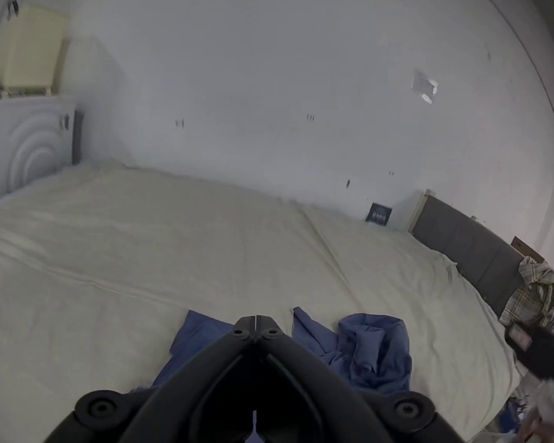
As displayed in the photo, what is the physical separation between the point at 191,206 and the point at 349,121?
926 mm

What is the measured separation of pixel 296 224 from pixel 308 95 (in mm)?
669

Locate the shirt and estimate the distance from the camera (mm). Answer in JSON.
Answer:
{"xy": [368, 354], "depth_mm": 328}

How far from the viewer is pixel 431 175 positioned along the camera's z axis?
1286mm

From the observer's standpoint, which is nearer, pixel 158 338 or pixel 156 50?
pixel 158 338

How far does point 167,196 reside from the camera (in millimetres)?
692

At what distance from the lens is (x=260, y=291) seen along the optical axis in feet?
1.478

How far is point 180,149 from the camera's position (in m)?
1.016

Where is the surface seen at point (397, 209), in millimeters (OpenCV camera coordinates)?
(820, -78, 1364)

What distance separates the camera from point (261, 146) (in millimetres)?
1076

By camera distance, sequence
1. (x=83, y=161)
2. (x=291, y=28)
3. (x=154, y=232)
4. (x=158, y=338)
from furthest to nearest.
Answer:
(x=291, y=28) > (x=83, y=161) > (x=154, y=232) > (x=158, y=338)

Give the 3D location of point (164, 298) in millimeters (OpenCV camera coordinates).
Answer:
(-195, 138, 339)

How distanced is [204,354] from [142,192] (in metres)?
0.744

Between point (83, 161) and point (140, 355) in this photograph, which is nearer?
point (140, 355)

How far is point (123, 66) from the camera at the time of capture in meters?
0.765

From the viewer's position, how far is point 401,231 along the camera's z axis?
1287 mm

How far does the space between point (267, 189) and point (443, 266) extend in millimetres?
1036

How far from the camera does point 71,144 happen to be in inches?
31.35
